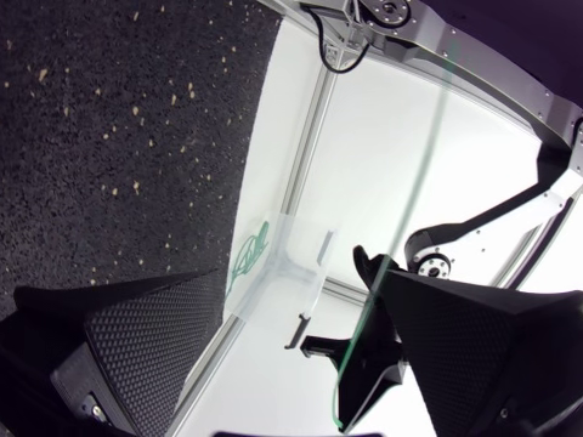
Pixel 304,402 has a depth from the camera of 576 mm.
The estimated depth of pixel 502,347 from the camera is 38 mm.
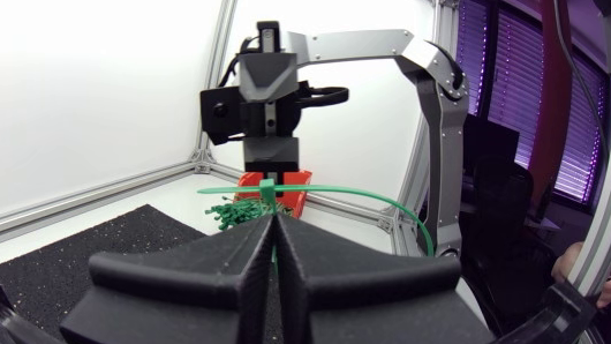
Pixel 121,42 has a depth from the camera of 447 mm.
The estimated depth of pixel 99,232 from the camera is 379 mm.
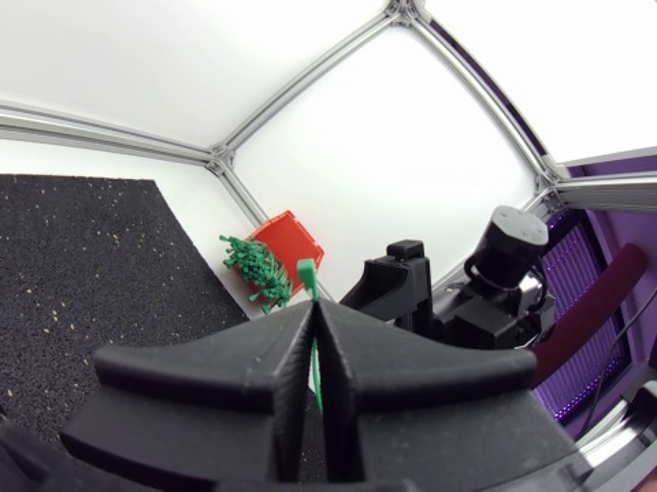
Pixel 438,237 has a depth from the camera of 839 mm.
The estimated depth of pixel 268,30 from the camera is 545 mm.
